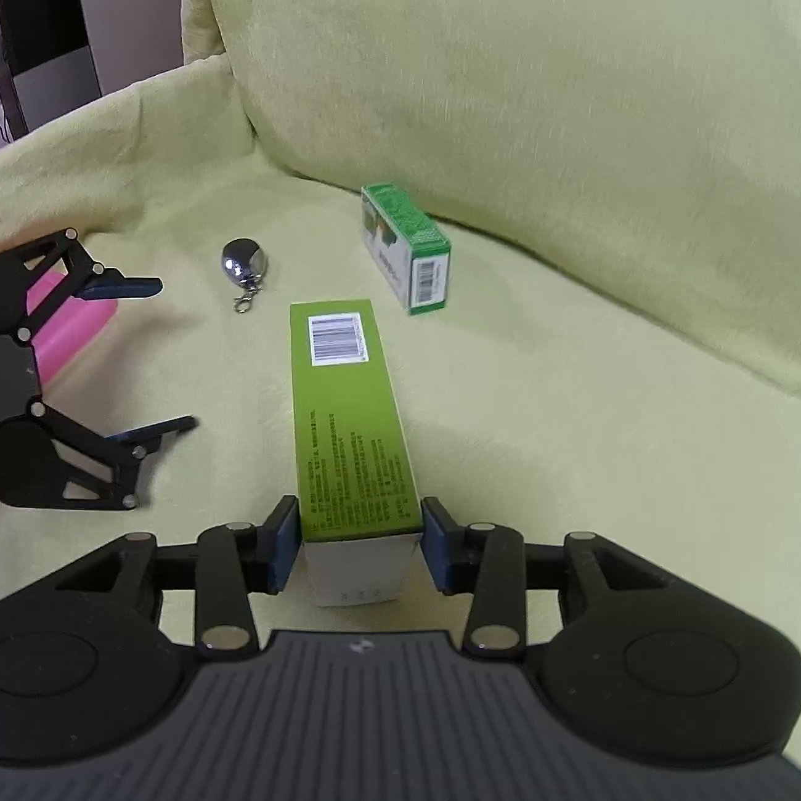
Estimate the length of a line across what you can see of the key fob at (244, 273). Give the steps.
Actual span: about 3.4 cm
Opposite edges: (228, 279), (267, 267)
Apparent span = sqrt((267 - 228)^2 + (279 - 267)^2) = 41 px
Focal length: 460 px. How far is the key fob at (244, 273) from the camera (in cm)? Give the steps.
Depth = focal length * actual span / apparent span = 460 * 3.4 / 41 = 38.1 cm
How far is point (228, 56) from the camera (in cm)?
44.0
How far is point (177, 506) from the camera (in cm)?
23.5
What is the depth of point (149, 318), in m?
0.339
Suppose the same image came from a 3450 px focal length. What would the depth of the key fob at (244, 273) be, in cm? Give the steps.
Depth = focal length * actual span / apparent span = 3450 * 3.4 / 41 = 286.1 cm
